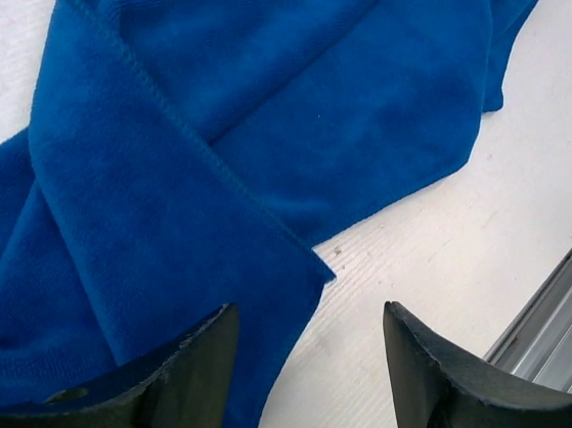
Input: How far in front of the tool tip does the blue towel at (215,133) sit along the gripper's axis, ignoring sideways offset in centimeters?
Output: 8.5 centimetres
Input: pointing line of jaws within 3.2 centimetres of the blue towel
Output: no
